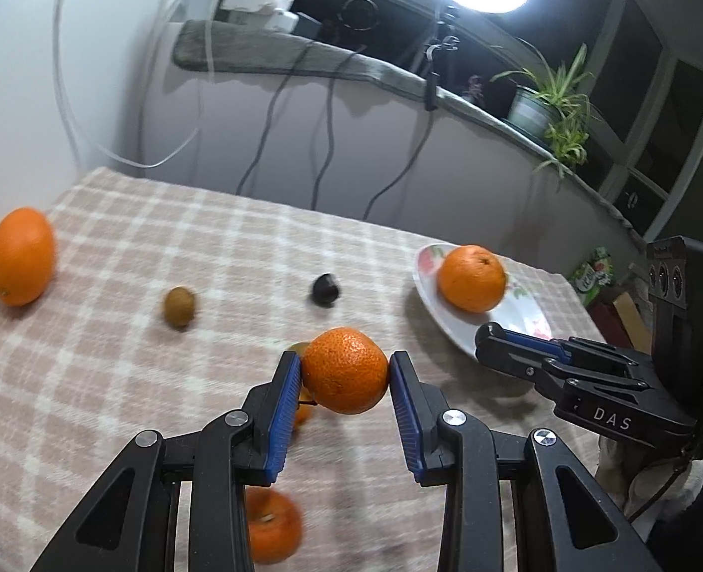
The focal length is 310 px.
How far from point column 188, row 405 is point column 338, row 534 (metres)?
approx. 0.110 m

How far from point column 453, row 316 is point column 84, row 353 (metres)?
approx. 0.309 m

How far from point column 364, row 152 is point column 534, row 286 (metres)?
approx. 0.360 m

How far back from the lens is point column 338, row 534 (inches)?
approx. 4.9 in

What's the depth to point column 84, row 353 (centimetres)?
approx. 13.7 cm

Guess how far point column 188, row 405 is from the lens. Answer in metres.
approx. 0.149 m

